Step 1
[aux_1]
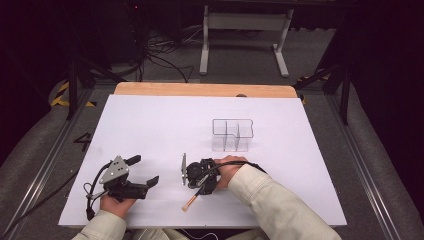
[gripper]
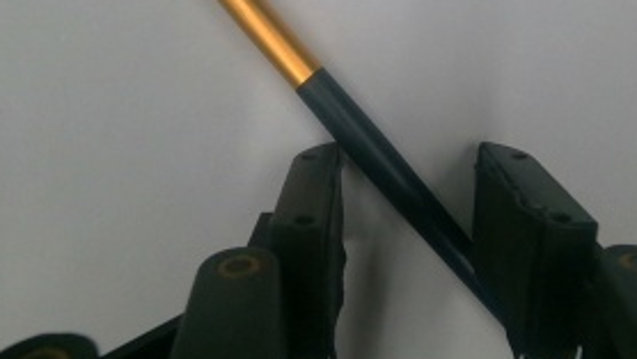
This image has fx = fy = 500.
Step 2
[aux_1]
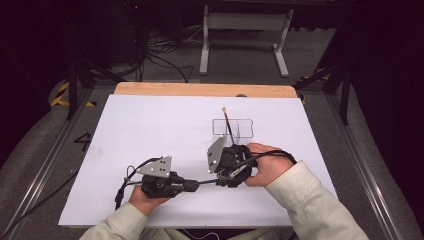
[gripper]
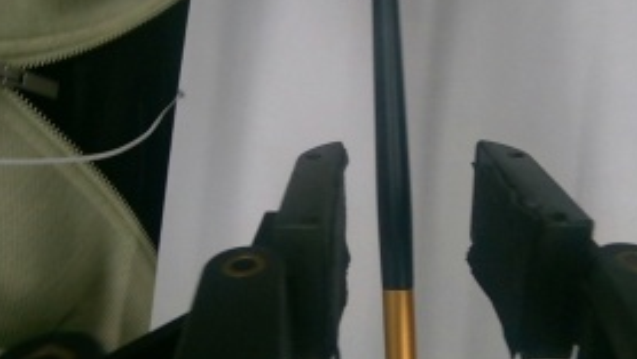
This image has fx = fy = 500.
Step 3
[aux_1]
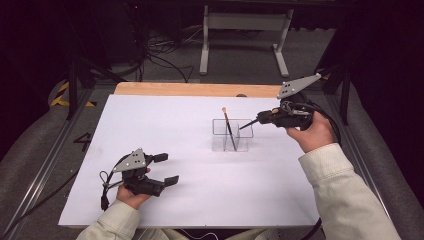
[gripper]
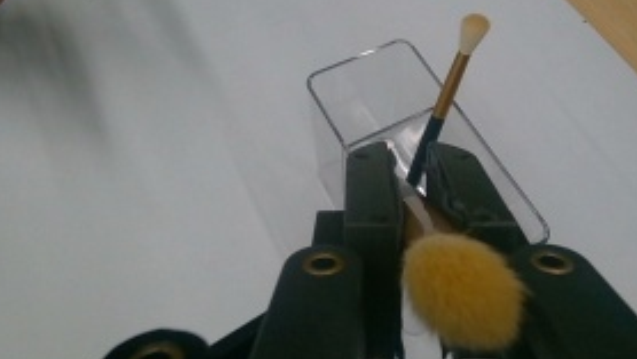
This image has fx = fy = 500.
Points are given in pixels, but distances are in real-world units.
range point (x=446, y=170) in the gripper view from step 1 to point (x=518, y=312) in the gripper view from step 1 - 43 millimetres
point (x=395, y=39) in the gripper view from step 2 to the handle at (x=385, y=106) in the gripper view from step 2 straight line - 17 millimetres
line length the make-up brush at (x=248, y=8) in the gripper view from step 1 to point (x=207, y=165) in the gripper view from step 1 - 36 millimetres
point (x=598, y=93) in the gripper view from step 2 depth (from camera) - 231 millimetres
